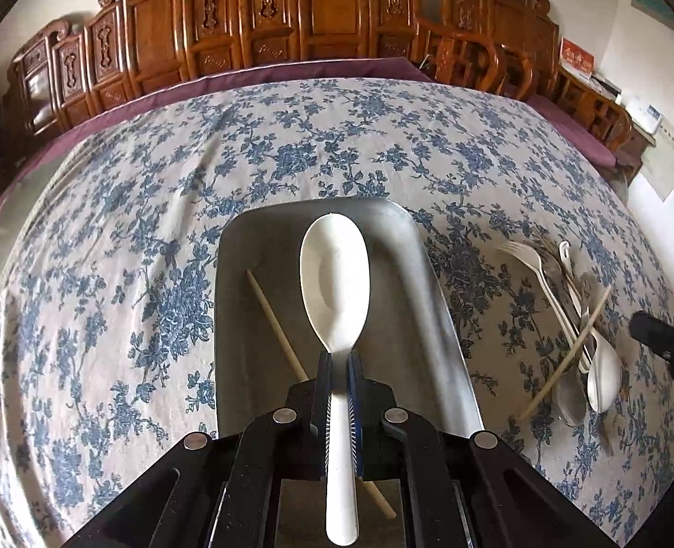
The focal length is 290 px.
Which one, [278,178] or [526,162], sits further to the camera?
[526,162]

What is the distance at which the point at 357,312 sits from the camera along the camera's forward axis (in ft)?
0.457

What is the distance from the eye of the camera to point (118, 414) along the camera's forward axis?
148mm

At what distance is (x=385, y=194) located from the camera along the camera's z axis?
10.71 inches

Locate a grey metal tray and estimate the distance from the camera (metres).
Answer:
[434, 297], 0.157 metres

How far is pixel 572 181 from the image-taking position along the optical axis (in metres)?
0.334

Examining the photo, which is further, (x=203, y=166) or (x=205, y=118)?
(x=205, y=118)

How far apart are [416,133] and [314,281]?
30.2 cm

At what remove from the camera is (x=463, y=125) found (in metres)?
0.380

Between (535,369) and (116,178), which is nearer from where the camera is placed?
(535,369)

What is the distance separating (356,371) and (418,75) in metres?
1.043

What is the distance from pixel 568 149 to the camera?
406 millimetres

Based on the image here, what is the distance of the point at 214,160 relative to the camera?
0.993 feet

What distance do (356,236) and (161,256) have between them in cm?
18.0

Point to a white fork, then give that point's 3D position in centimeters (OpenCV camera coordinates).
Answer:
(531,257), at (17.1, -1.7, 21.3)

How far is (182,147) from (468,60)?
806 mm

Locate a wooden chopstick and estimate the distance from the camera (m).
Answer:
(277, 325), 0.189 m

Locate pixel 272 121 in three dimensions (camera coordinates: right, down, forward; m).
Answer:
(-0.090, -0.212, 0.355)

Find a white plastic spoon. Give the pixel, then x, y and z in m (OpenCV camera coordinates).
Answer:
[336, 278], at (0.000, 0.003, 0.152)

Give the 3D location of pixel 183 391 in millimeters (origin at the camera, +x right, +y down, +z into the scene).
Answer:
(-105, 79, 165)

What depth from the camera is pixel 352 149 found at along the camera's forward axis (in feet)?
1.034
